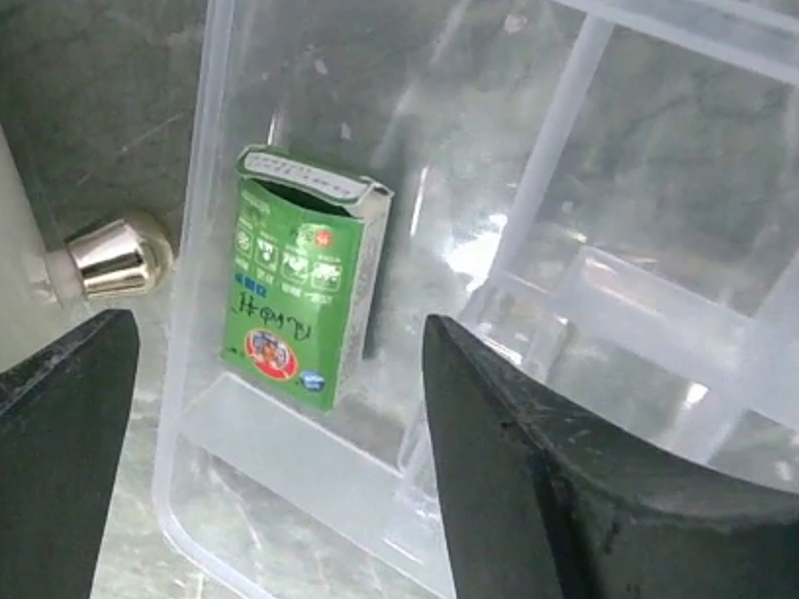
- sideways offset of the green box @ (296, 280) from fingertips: 0.004 m left
